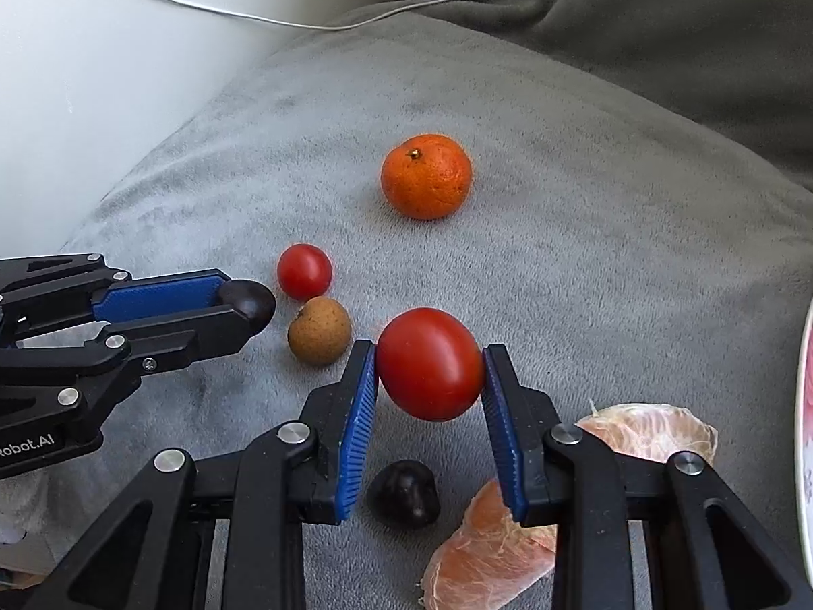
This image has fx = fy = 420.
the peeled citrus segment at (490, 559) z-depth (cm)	9.5
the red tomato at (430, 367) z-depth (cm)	10.6
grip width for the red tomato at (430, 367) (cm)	2.8
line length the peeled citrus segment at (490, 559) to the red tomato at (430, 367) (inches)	2.5
